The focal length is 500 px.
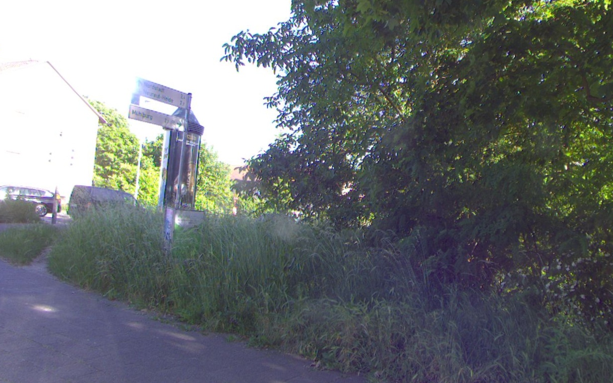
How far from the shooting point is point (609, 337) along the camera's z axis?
529cm

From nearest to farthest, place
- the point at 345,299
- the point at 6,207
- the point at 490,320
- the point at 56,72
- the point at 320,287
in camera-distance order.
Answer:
the point at 490,320, the point at 345,299, the point at 320,287, the point at 6,207, the point at 56,72

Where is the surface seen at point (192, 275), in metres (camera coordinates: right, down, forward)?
(-1.59, 1.14, 7.07)

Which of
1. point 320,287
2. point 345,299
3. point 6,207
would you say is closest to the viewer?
point 345,299

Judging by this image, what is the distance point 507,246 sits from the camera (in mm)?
6772

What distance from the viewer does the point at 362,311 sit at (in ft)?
20.0

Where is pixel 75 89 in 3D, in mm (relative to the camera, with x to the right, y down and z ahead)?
(-17582, -7408, 40267)

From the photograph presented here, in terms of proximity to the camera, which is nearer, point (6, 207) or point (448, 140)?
point (448, 140)

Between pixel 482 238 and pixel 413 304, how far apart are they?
1.75 meters

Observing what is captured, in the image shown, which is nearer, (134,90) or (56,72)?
(134,90)

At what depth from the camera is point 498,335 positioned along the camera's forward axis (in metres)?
4.87

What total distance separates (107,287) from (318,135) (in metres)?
4.76

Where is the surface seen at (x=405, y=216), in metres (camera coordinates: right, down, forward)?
(1.59, 0.39, 7.86)

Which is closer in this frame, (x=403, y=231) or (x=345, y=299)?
(x=345, y=299)

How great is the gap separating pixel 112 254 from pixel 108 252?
133 mm

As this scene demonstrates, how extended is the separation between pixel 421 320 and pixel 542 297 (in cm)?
194

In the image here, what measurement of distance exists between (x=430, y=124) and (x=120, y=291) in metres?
4.95

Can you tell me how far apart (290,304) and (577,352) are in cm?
329

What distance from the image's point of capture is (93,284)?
7.56m

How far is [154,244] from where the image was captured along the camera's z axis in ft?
27.7

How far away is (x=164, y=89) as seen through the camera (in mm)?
7964

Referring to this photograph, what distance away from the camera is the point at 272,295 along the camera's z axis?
6.38 meters

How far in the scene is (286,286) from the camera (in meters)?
6.41
